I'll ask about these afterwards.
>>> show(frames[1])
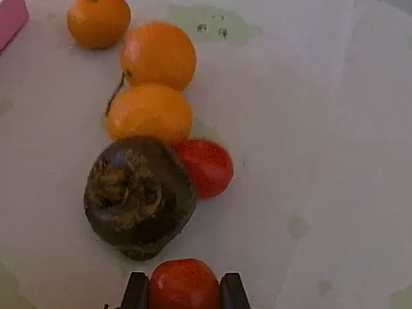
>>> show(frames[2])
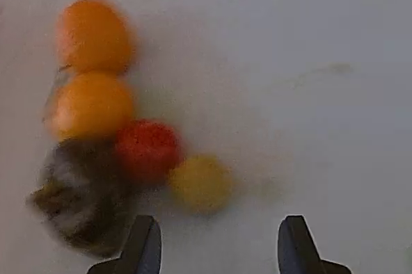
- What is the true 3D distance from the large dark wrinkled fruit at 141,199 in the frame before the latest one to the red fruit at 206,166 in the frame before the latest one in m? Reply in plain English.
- Taking depth into account, the large dark wrinkled fruit at 141,199 in the frame before the latest one and the red fruit at 206,166 in the frame before the latest one are 0.035 metres apart.
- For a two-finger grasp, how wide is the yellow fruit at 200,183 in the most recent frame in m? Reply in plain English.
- The yellow fruit at 200,183 in the most recent frame is approximately 0.024 metres in width.
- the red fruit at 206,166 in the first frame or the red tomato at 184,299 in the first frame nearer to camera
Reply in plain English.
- Of the red fruit at 206,166 in the first frame and the red tomato at 184,299 in the first frame, the lower depth value goes to the red tomato.
